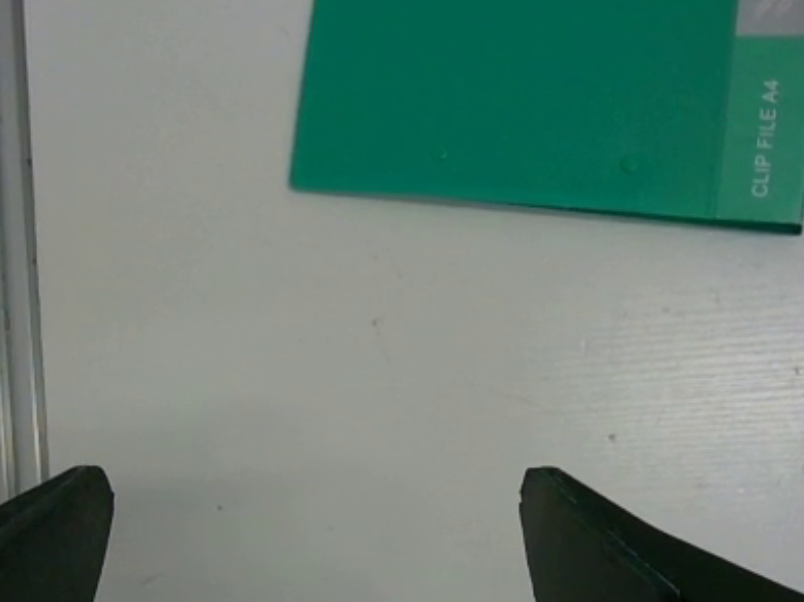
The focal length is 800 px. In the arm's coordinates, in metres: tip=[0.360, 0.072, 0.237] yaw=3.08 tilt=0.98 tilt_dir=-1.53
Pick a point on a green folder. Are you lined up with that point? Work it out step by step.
Green folder: at (607, 55)
Spot straight below the gripper: (411, 471)
Error right in the picture ~ 0.094 m
Error up in the picture ~ 0.191 m
Picture right, in the arm's axes = (cos(yaw), sin(yaw)) = (cos(3.08), sin(3.08)) = (-0.998, 0.062)
Picture up, in the arm's axes = (-sin(yaw), cos(yaw)) = (-0.062, -0.998)
Move = error right * picture right + error up * picture up = 0.094 * (-0.998, 0.062) + 0.191 * (-0.062, -0.998) = (-0.106, -0.185) m
Goal = tip + move = (0.360, 0.072) + (-0.106, -0.185) = (0.254, -0.113) m
Distance to move = sqrt((-0.106)**2 + (-0.185)**2) = 0.213 m
Lined up (within 0.02 m)? 0.213 >= 0.02, so no
